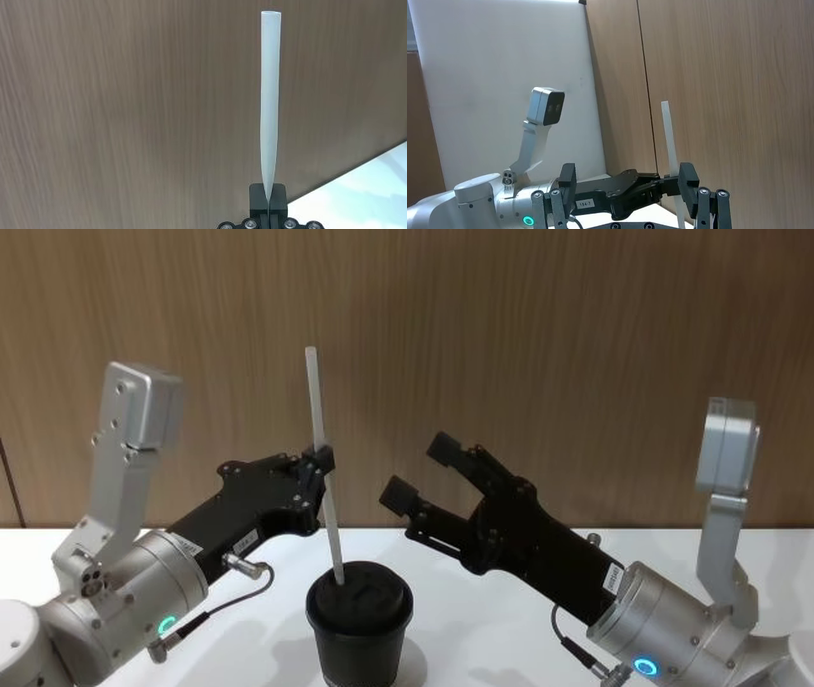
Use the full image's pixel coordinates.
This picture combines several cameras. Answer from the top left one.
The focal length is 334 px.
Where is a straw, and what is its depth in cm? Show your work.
Pixel: (269, 99)
Edge pixels: (269, 201), (271, 11)
Size in pixels = √((271 - 269)² + (201 - 11)²) = 190 px
True size ≈ 8.6 cm
Depth = focal length · true size / size in pixels = 334 · 8.6 / 190 = 15.1 cm
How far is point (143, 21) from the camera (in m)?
0.295
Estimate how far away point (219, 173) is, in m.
0.422
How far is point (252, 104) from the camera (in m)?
0.417
